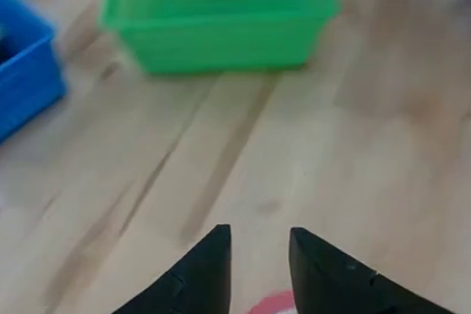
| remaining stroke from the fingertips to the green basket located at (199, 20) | 152 millimeters. |
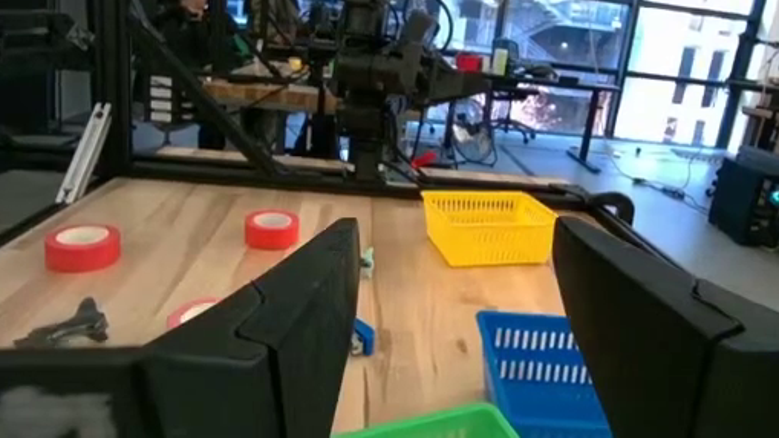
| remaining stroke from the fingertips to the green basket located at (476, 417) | 108 millimeters. |
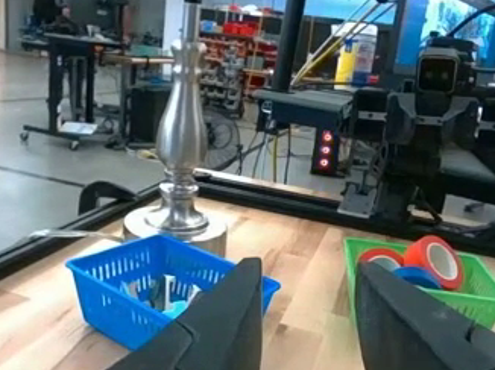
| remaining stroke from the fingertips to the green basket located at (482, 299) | 288 millimeters. |
